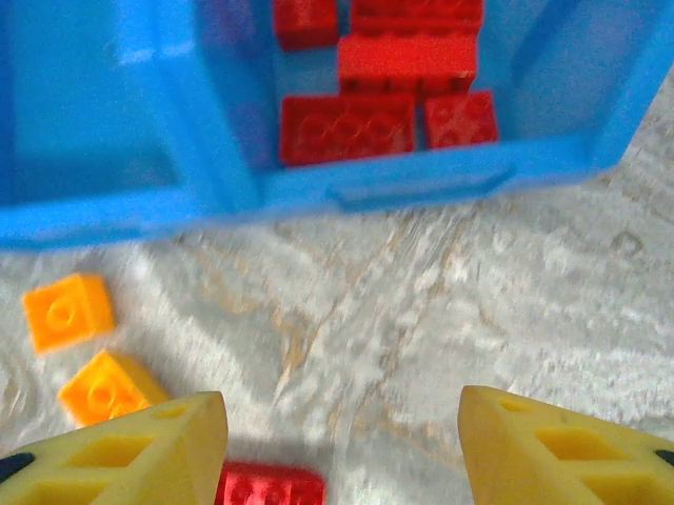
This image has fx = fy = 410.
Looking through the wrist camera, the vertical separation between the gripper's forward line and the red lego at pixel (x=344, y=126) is 4.2 centimetres up.
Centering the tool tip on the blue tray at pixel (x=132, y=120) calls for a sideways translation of 11.7 centimetres left.
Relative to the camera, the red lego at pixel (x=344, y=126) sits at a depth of 20.0 centimetres.
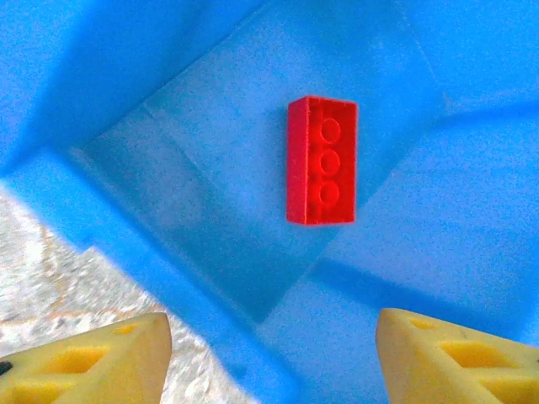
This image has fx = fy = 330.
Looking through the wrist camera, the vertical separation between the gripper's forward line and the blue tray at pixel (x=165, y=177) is 1.6 centimetres up.
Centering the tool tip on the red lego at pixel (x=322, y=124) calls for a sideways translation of 2.6 centimetres right.
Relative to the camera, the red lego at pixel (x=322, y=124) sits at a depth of 17.0 centimetres.
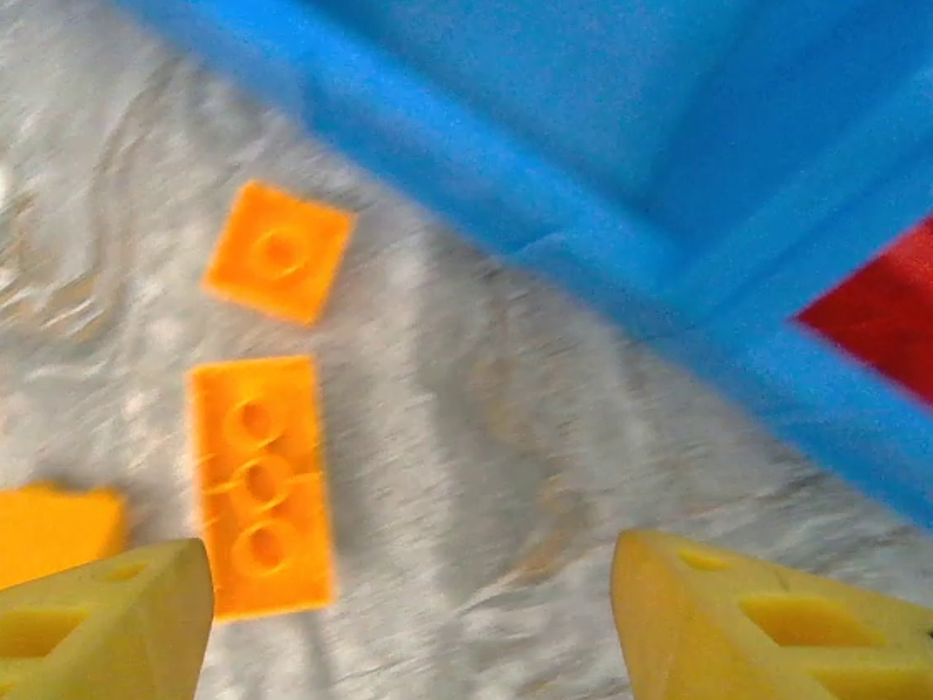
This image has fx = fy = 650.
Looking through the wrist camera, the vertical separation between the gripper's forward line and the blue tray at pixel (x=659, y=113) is 4.2 centimetres up.
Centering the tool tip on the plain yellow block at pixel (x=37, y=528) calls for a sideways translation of 9.3 centimetres left.
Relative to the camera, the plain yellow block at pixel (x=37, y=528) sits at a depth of 15.9 centimetres.
